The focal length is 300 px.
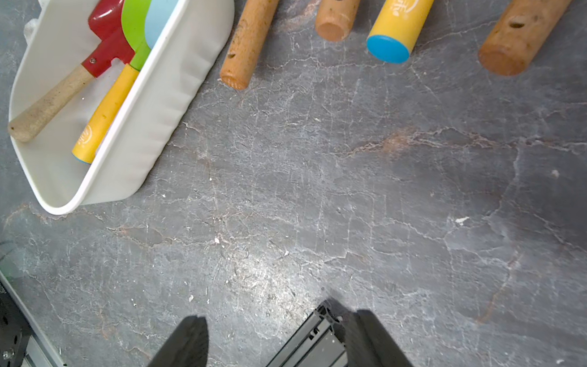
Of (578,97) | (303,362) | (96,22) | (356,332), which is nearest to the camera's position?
(356,332)

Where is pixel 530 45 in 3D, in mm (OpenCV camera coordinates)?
(108, -59, 142)

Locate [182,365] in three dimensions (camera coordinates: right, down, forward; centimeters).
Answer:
(-2.9, 4.3, 7.8)

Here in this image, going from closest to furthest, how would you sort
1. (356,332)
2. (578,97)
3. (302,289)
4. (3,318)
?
(356,332), (578,97), (302,289), (3,318)

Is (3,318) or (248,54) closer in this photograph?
(248,54)

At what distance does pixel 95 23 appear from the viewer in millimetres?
286

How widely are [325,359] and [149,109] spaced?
0.212 metres

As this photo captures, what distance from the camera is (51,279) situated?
355 millimetres

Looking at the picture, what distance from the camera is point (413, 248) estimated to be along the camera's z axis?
18.9 centimetres

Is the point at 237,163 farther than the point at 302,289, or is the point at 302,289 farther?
the point at 237,163

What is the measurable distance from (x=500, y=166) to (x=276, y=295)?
162 millimetres

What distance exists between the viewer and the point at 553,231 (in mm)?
162

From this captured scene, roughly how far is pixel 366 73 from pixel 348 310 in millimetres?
147

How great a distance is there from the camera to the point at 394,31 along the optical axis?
0.530 feet

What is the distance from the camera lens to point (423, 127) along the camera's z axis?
0.615 ft

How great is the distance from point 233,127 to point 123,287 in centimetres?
19.2

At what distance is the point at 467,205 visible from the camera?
0.178m

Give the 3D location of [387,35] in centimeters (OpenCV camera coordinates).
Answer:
(5.0, -7.5, 16.2)

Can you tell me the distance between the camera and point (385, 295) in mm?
195

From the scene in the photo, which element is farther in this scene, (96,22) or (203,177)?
(96,22)

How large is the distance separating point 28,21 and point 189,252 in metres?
0.431

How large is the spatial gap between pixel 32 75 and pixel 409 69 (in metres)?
0.355

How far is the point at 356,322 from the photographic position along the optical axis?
0.095 meters
